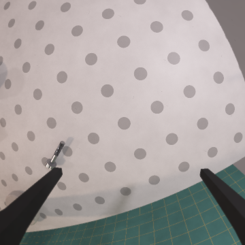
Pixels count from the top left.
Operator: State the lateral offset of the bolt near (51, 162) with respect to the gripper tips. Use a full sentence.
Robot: With respect to the gripper tips, the lateral displacement of the bolt near (51, 162) is 13.1 cm to the left.
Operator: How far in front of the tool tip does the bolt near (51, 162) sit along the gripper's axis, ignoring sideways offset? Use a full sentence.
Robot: The along-axis distance from the fingertips to the bolt near (51, 162) works out to 13.1 cm.
